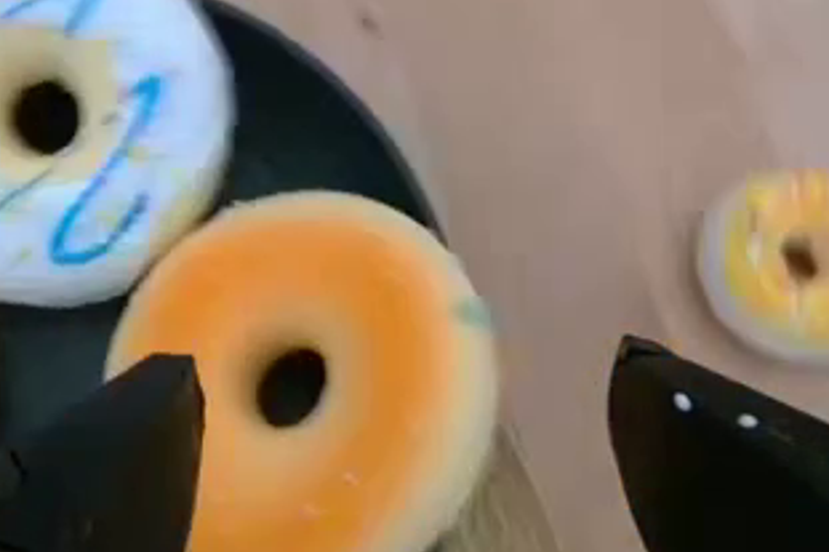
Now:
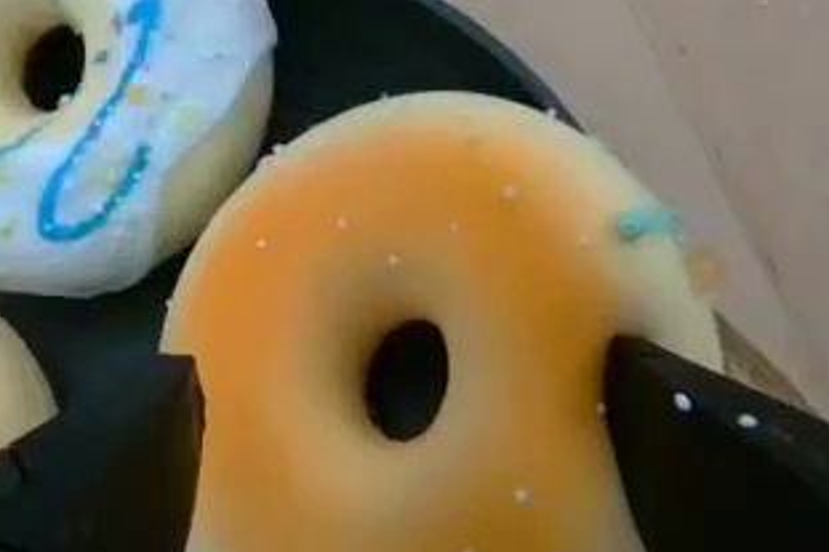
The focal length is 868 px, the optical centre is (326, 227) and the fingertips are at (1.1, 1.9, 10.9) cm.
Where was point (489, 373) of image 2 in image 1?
[358, 397]
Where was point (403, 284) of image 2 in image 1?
[308, 327]
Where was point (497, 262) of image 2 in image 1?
[374, 324]
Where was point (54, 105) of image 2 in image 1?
[56, 151]
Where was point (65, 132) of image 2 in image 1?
[76, 177]
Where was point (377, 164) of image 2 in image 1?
[306, 240]
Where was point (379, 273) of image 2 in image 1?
[293, 318]
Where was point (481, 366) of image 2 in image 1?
[353, 391]
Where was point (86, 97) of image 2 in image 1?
[92, 150]
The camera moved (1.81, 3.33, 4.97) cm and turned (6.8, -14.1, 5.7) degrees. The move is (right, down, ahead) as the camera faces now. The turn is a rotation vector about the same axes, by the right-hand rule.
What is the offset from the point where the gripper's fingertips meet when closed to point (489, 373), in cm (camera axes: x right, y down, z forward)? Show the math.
Same point in image 1: (358, 397)
Lens distortion: small
Without the rotation = (358, 397) rotated by (-6.8, 14.1, -5.7) degrees = (607, 502)
Shift in y = 502 - 373 = 129 px
Pixels from centre = 502 - 227 = 275 px
Depth = (focal length · move down - pixels from centre · move ahead) / shift = (868 · 3.33 - 275 · 4.97) / 129 = (2890.44 - 1366.75) / 129 = 1523.69 / 129 = 11.8 cm
Right of the camera = (x - centre x) · depth / focal length = (489 - 326) · 11.8 / 868 = 2.2 cm
Down from the camera = (y - centre y) · depth / focal length = (373 - 227) · 11.8 / 868 = 2.0 cm
Offset = (right, down, depth) - fingertips = (2.2, 2.0, 11.8) - (1.1, 1.9, 10.9) = (1.1, 0.1, 0.9) cm
Between the fingers? maybe
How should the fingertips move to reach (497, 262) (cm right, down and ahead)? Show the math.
Same point in image 1: (374, 324)
Lens distortion: small
Without the rotation = (374, 324) rotated by (-6.8, 14.1, -5.7) degrees = (615, 421)
Shift in y = 421 - 262 = 159 px
Pixels from centre = 421 - 227 = 194 px
Depth = (focal length · move down - pixels from centre · move ahead) / shift = (868 · 3.33 - 194 · 4.97) / 159 = (2890.44 - 964.18) / 159 = 1926.26 / 159 = 12.1 cm
Right of the camera = (x - centre x) · depth / focal length = (497 - 326) · 12.1 / 868 = 2.4 cm
Down from the camera = (y - centre y) · depth / focal length = (262 - 227) · 12.1 / 868 = 0.5 cm
Offset = (right, down, depth) - fingertips = (2.4, 0.5, 12.1) - (1.1, 1.9, 10.9) = (1.3, -1.4, 1.2) cm
Between the fingers? no
